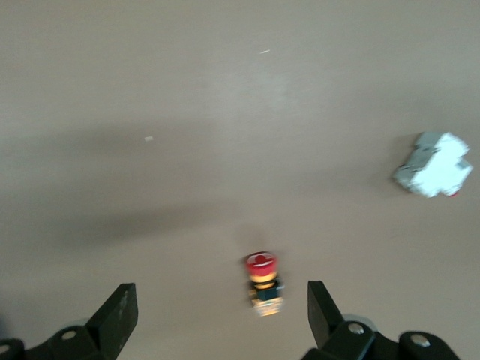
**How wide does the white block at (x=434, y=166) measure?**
Roughly 7.5 centimeters

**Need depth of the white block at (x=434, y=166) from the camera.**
Roughly 36.8 centimeters

